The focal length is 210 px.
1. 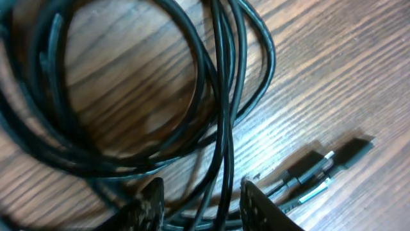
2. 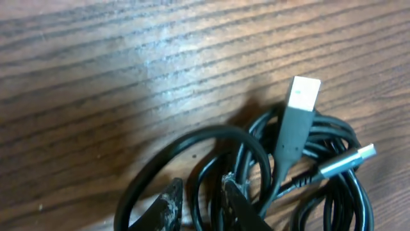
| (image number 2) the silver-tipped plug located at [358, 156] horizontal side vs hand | Right |
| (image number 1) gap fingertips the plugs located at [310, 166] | 8 cm |
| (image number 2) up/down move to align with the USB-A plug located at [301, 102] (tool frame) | Up 4 cm |
